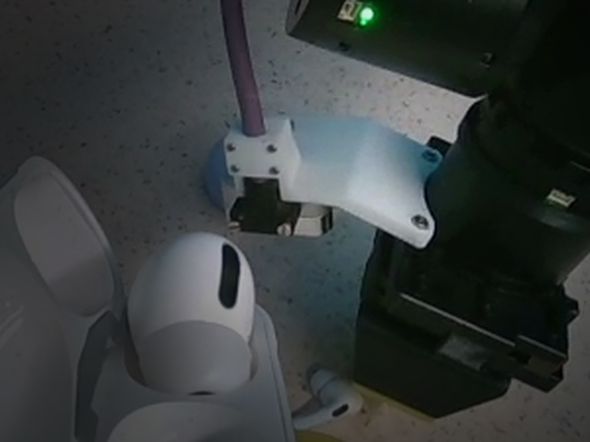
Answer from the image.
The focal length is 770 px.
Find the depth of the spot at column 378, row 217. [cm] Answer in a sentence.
The estimated depth of the spot at column 378, row 217 from the camera is 27.3 cm.
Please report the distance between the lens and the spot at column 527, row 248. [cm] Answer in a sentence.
From the lens, the spot at column 527, row 248 is about 25.9 cm away.
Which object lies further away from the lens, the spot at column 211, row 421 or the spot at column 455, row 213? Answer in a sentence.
Comparing the spot at column 455, row 213 and the spot at column 211, row 421, the more distant object is the spot at column 455, row 213.
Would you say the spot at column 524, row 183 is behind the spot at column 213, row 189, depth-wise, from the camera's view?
no
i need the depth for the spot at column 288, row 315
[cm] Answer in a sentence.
From the lens, the spot at column 288, row 315 is about 36.2 cm away.
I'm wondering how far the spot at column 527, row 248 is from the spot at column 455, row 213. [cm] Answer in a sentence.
A string stretched from the spot at column 455, row 213 to the spot at column 527, row 248 would measure 2.5 cm.
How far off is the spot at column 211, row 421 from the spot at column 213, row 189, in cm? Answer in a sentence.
As the crow flies, the spot at column 213, row 189 to the spot at column 211, row 421 is 31.1 cm.
